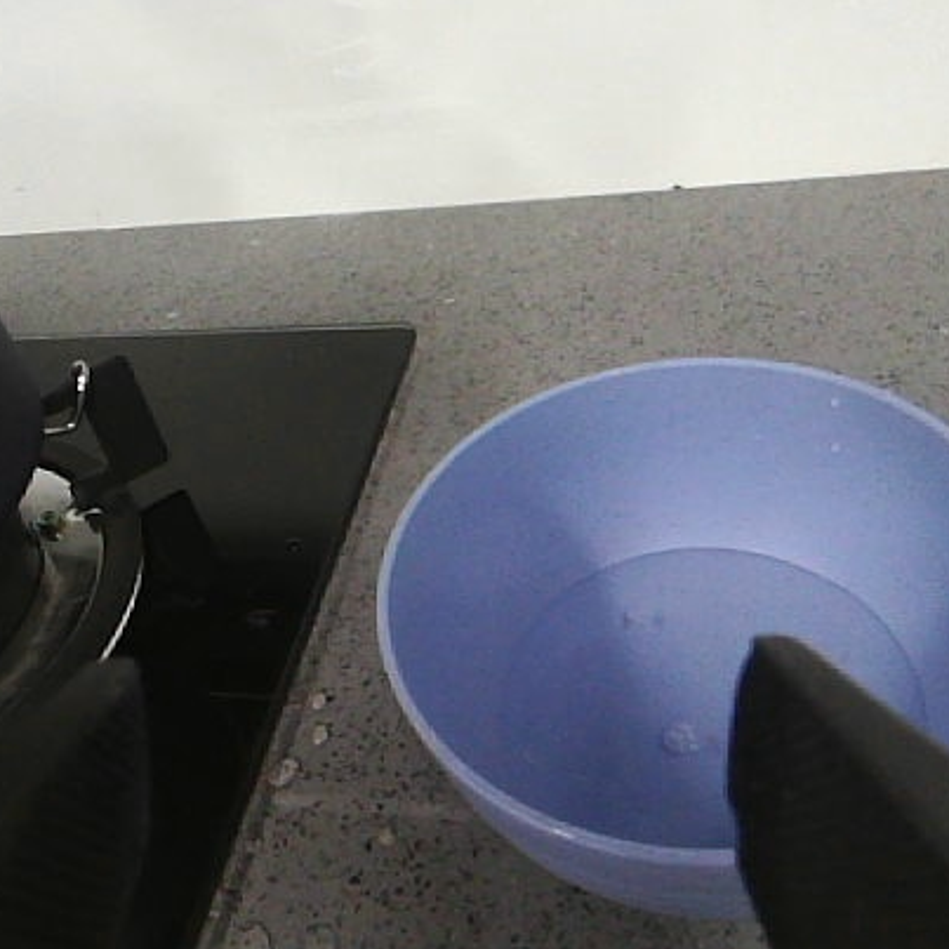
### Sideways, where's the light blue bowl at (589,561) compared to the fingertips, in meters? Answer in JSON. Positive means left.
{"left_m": -0.045}

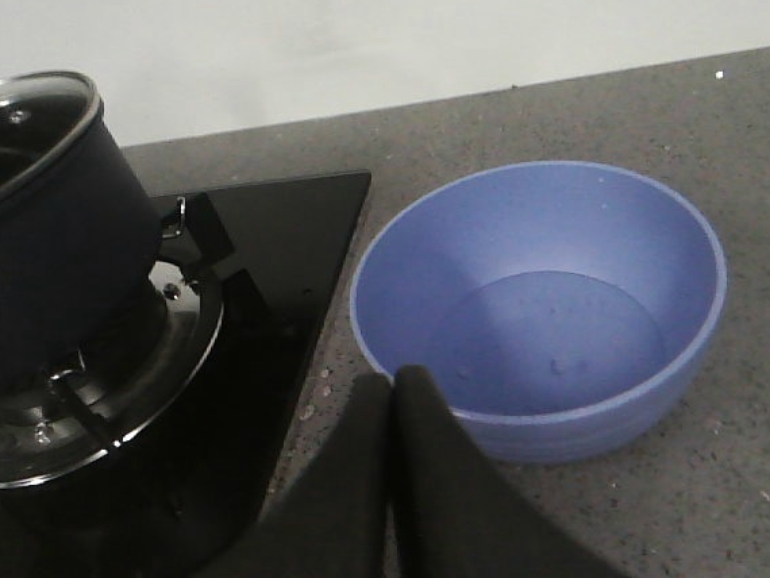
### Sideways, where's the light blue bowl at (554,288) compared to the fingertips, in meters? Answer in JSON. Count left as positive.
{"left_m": -0.083}

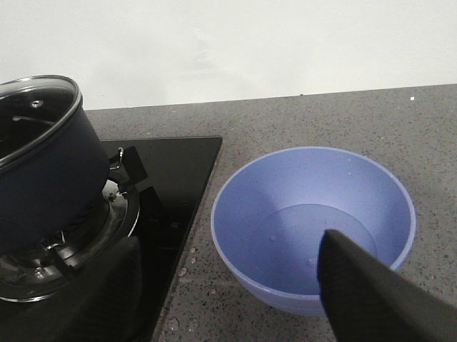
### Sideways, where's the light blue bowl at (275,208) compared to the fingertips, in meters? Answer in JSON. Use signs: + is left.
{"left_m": -0.045}

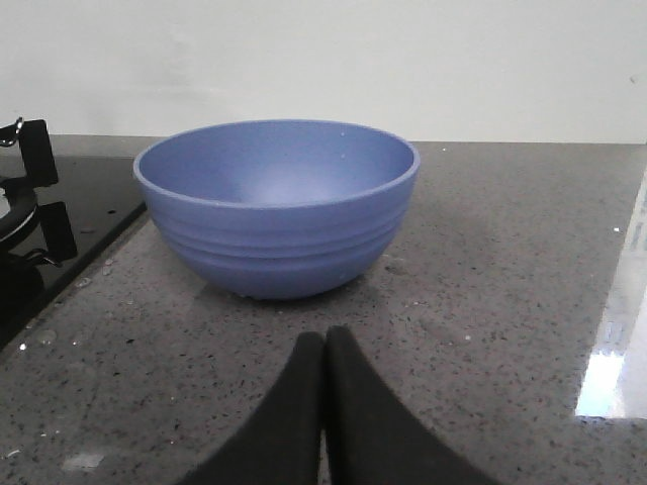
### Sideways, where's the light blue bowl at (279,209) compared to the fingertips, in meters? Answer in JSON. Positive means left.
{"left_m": 0.019}

